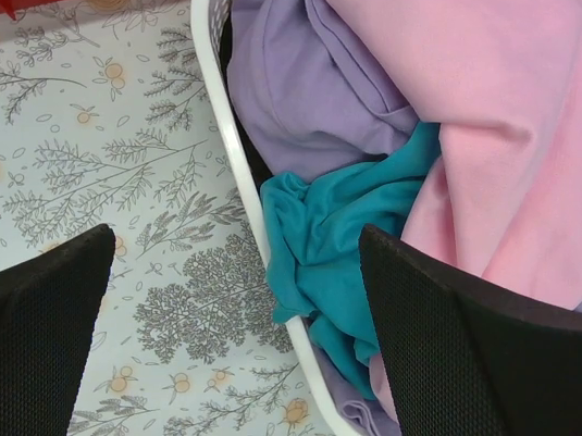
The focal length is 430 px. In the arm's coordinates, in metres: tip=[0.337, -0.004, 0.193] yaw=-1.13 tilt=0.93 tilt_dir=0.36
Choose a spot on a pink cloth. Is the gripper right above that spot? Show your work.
Pink cloth: at (467, 3)
Where the gripper would land: (213, 217)
Error right in the image ≈ 0.112 m
Error up in the image ≈ 0.104 m
Image right, in the arm's axes = (cos(yaw), sin(yaw)) = (cos(-1.13), sin(-1.13)) = (0.427, -0.904)
Image up, in the arm's axes = (-sin(yaw), cos(yaw)) = (0.904, 0.427)
Move = error right · image right + error up · image up = 0.112 · (0.427, -0.904) + 0.104 · (0.904, 0.427) = (0.142, -0.057) m
Target = tip + move = (0.337, -0.004) + (0.142, -0.057) = (0.479, -0.061) m
Length of the move = √(0.142² + (-0.057)²) = 0.153 m
Lined up (within 0.02 m)? 0.153 ≥ 0.02, so no
